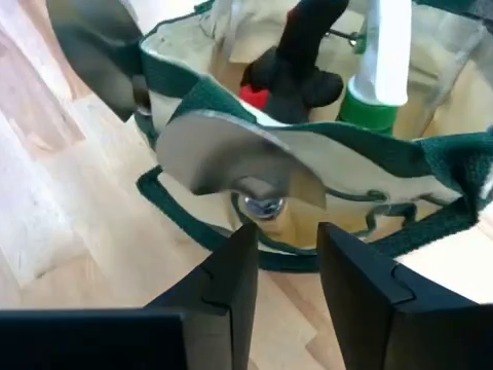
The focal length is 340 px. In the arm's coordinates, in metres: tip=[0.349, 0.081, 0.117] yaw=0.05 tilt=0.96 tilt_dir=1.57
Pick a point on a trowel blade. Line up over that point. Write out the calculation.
Trowel blade: pixel (238, 159)
Where the gripper would land: (265, 324)
Gap right in the image ~ -0.020 m
Gap up in the image ~ 0.027 m
Image right, in the arm's axes = (cos(yaw), sin(yaw)) = (cos(0.05), sin(0.05)) = (0.999, 0.050)
Image up, in the arm's axes = (-sin(yaw), cos(yaw)) = (-0.050, 0.999)
Move = gap right * image right + gap up * image up = -0.020 * (0.999, 0.050) + 0.027 * (-0.050, 0.999) = (-0.021, 0.026) m
New position = tip + move = (0.349, 0.081) + (-0.021, 0.026) = (0.328, 0.107) m
Length of the move = sqrt((-0.021)**2 + 0.026**2) = 0.033 m
Lined up to begin with (within 0.02 m)? 0.033 >= 0.02, so no
